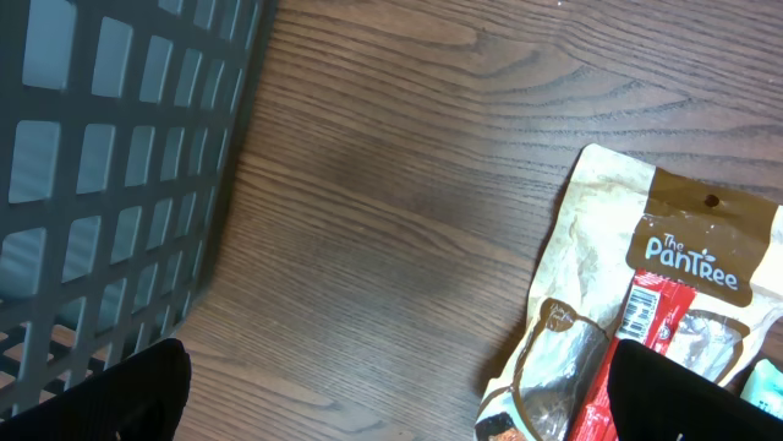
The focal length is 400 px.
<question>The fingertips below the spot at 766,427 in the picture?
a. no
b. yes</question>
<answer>a</answer>
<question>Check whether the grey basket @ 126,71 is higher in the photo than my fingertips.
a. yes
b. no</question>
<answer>a</answer>
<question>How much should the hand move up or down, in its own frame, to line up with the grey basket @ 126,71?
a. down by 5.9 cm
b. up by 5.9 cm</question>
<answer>b</answer>
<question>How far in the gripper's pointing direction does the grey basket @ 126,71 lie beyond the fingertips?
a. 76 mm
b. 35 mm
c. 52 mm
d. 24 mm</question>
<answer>a</answer>
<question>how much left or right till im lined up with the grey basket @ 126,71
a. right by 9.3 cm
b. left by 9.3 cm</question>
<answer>b</answer>
